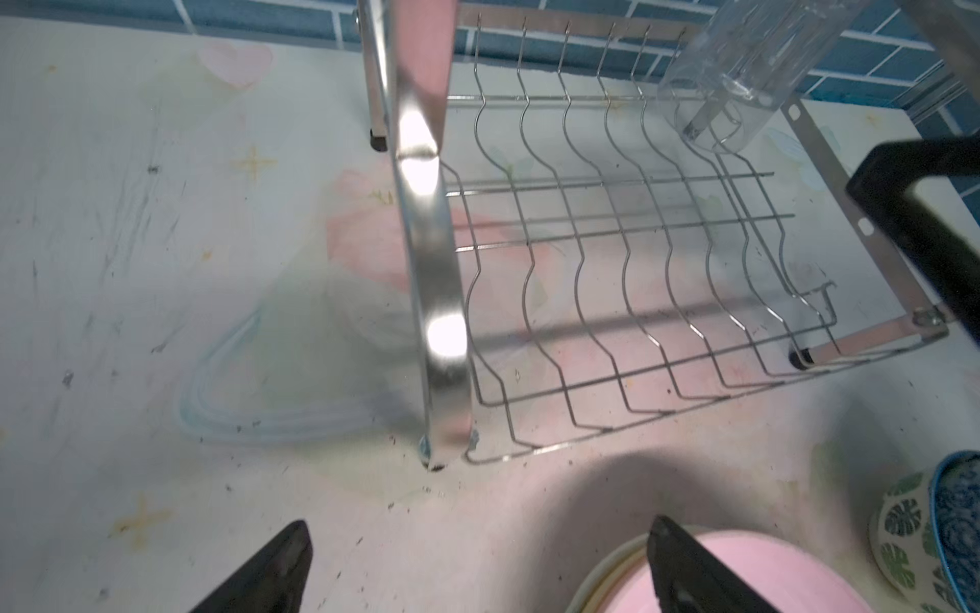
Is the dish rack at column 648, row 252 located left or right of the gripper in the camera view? right
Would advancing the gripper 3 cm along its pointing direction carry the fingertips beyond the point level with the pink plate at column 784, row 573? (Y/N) N
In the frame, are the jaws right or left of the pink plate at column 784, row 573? left
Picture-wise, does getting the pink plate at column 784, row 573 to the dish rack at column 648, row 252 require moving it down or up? up
